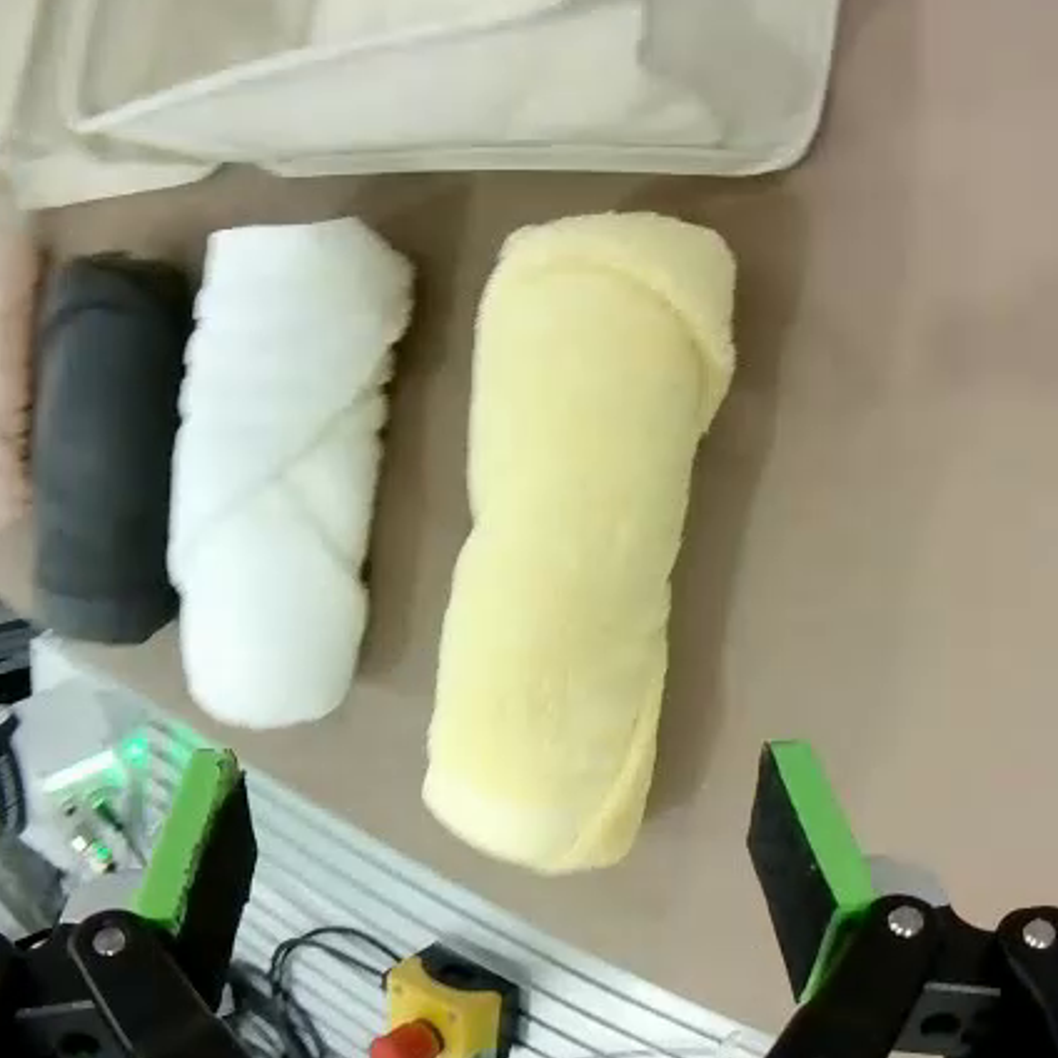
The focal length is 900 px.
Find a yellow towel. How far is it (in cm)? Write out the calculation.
Position in the image: (575, 542)
Edges: (471, 529), (679, 553)
Size in pixels = √((679 − 471)² + (553 − 529)²) = 209 px
Real size ≈ 6.6 cm
Distance from the camera = focal length × real size / size in pixels = 900 × 6.6 / 209 = 28.4 cm
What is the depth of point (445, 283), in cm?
36.5
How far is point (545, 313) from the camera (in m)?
0.260
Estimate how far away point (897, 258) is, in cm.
26.1
